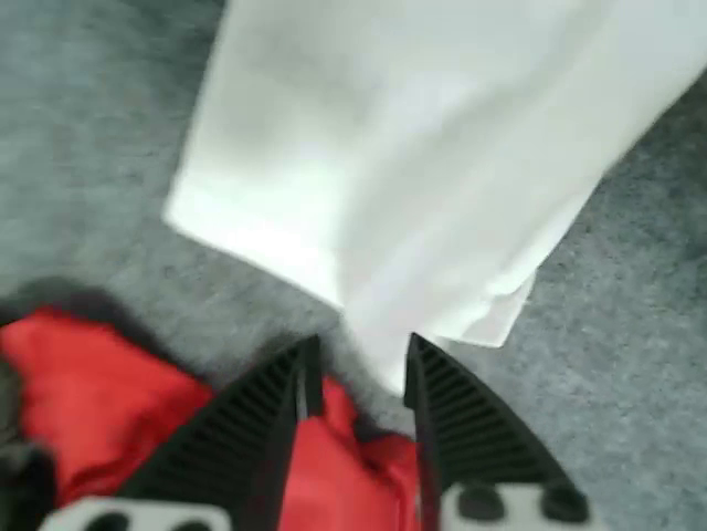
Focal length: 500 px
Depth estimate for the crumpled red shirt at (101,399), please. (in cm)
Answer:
19 cm
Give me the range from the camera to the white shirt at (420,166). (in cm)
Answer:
16 cm
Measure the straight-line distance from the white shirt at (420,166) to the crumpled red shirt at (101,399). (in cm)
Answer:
14 cm
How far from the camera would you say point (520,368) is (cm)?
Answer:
18 cm
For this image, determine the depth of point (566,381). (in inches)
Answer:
7 in
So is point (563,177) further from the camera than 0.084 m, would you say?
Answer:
yes
